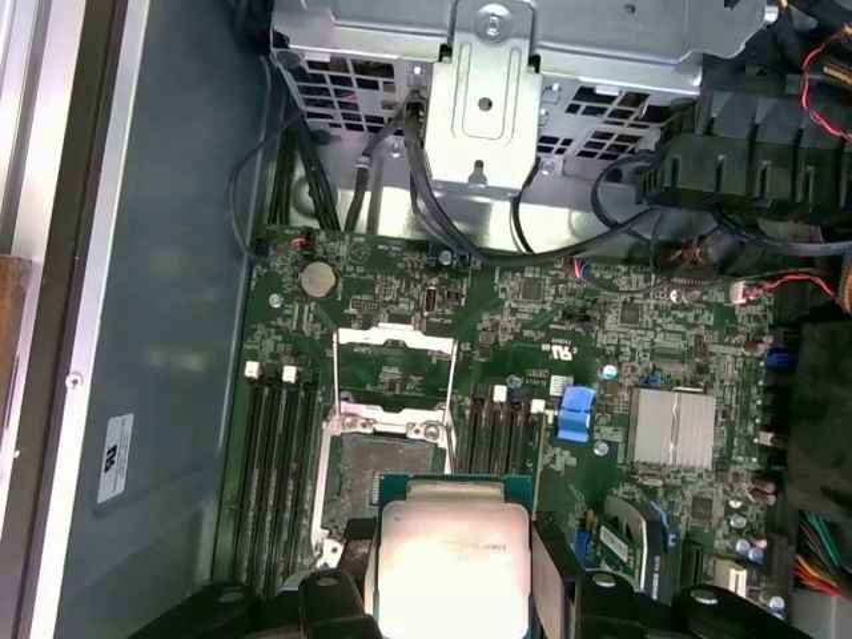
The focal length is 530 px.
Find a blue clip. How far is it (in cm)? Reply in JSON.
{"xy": [578, 400], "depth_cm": 29.6}
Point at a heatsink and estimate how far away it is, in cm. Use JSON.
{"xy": [672, 422], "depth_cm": 29.2}
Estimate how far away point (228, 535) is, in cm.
29.4
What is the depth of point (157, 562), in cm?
23.4
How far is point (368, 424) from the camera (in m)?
0.29
